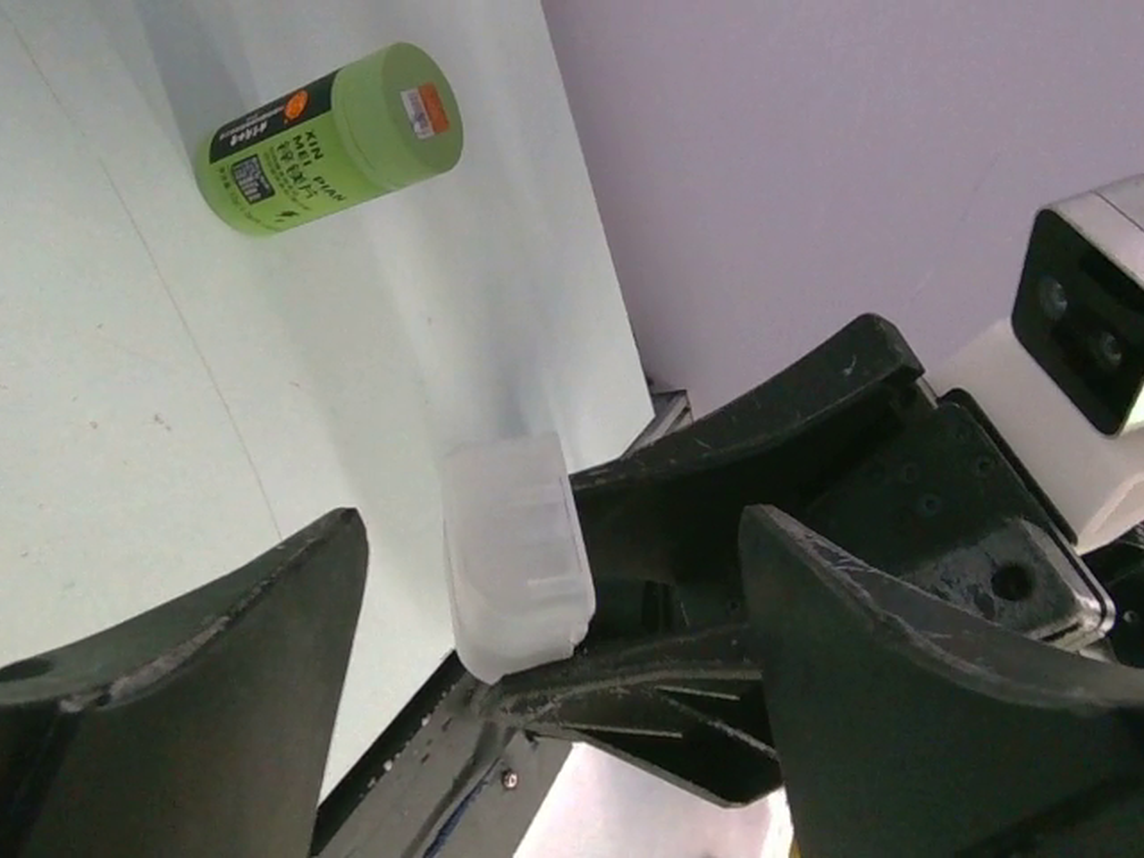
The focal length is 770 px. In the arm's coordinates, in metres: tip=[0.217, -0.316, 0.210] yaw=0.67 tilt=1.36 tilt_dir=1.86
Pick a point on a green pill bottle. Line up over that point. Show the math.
Green pill bottle: pixel (356, 134)
Where the gripper would land: (17, 575)
Error right in the picture ≈ 0.047 m
Error up in the picture ≈ 0.161 m
Picture right, in the arm's axes = (cos(yaw), sin(yaw)) = (cos(0.67), sin(0.67)) = (0.784, 0.621)
Picture up, in the arm's axes = (-sin(yaw), cos(yaw)) = (-0.621, 0.784)
Move = error right × picture right + error up × picture up = 0.047 × (0.784, 0.621) + 0.161 × (-0.621, 0.784) = (-0.063, 0.155) m
Goal = tip + move = (0.217, -0.316) + (-0.063, 0.155) = (0.154, -0.161) m
Length of the move = √((-0.063)² + 0.155²) = 0.167 m
Lined up before moving (within 0.02 m)? 0.167 ≥ 0.02, so no
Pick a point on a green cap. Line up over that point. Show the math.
Green cap: pixel (394, 97)
Where the gripper would land: (17, 575)
Error right in the picture ≈ 0.048 m
Error up in the picture ≈ 0.171 m
Picture right, in the arm's axes = (cos(yaw), sin(yaw)) = (cos(0.67), sin(0.67)) = (0.784, 0.621)
Picture up, in the arm's axes = (-sin(yaw), cos(yaw)) = (-0.621, 0.784)
Move = error right × picture right + error up × picture up = 0.048 × (0.784, 0.621) + 0.171 × (-0.621, 0.784) = (-0.069, 0.164) m
Goal = tip + move = (0.217, -0.316) + (-0.069, 0.164) = (0.148, -0.152) m
Length of the move = √((-0.069)² + 0.164²) = 0.178 m
Lined up before moving (within 0.02 m)? 0.178 ≥ 0.02, so no
